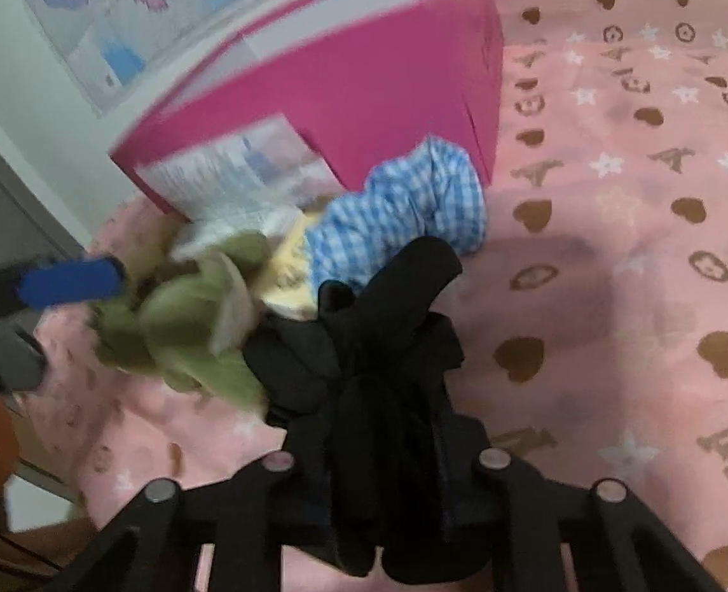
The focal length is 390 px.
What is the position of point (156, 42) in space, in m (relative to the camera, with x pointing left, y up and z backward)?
(0.337, 0.395, -0.458)

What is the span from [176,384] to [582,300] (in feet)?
0.614

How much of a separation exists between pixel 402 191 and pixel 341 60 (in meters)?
0.074

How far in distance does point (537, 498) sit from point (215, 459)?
14.8 cm

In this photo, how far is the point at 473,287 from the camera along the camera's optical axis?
0.159 meters

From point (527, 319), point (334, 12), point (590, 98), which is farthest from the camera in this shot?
point (334, 12)

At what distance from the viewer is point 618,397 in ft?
0.341

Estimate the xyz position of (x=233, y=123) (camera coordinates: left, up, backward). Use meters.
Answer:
(0.077, 0.100, -0.204)

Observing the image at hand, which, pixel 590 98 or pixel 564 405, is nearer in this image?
pixel 564 405

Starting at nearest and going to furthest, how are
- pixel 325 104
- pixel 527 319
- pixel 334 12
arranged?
pixel 527 319 → pixel 325 104 → pixel 334 12

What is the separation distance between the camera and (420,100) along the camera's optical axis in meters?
0.162

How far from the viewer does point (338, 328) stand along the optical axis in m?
0.108

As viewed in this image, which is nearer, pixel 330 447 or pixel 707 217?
pixel 330 447

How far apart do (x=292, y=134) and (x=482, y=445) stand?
0.166m

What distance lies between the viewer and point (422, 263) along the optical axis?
11.5 centimetres

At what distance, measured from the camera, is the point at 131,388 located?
0.737 feet

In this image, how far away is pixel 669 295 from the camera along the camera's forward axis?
0.111m

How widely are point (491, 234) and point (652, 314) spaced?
0.269ft

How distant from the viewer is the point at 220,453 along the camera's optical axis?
0.534 ft

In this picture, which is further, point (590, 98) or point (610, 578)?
point (590, 98)

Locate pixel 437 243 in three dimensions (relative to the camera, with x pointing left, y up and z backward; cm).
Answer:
(-2.3, 1.6, -11.9)

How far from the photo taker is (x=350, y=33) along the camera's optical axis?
0.140m

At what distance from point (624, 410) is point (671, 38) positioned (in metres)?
0.356
